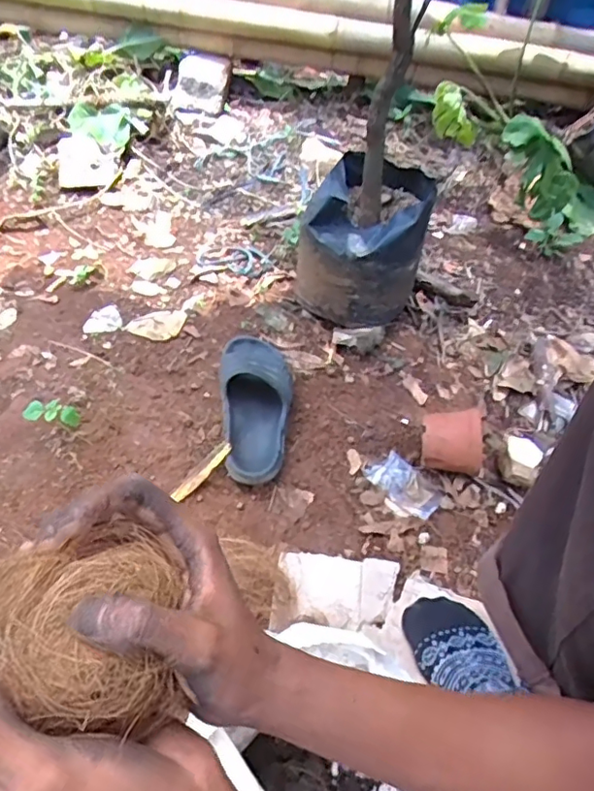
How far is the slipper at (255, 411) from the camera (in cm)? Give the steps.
Opposite edges: (253, 337), (253, 486)
True size across the line of sight ≈ 24.0 cm
Size in the image = 486 - 337 = 149 px
Focal length ≈ 560 px
Depth = focal length * true size / size in the image = 560 * 24.0 / 149 = 90.2 cm
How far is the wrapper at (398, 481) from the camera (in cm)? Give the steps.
Opposite edges: (366, 466), (430, 517)
True size across the line of sight ≈ 12.3 cm
Size in the image = sqrt((430 - 366)^2 + (517 - 466)^2) = 82 px
Depth = focal length * true size / size in the image = 560 * 12.3 / 82 = 84.0 cm
